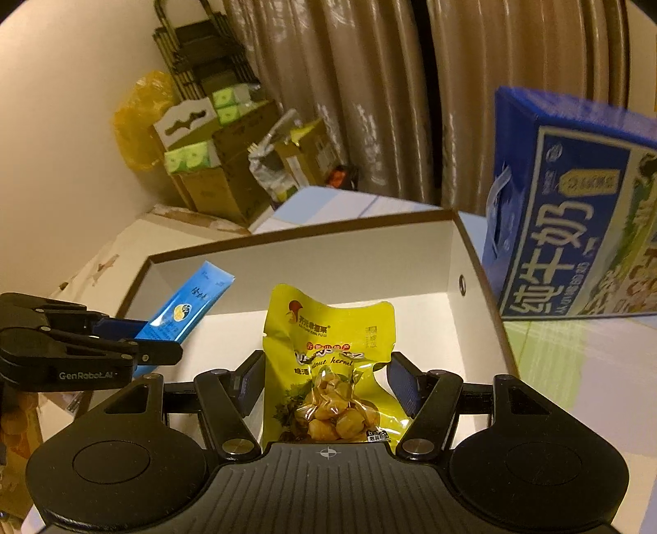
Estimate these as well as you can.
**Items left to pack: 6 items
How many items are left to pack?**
There are 6 items left to pack.

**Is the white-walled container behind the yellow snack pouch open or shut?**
The container is open at the top.

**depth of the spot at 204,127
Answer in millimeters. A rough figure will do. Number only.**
1127

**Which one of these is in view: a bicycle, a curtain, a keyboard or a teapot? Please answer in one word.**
Curtain

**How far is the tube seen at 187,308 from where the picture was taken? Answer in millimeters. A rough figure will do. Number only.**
233

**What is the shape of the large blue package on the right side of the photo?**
It is a rectangular box.

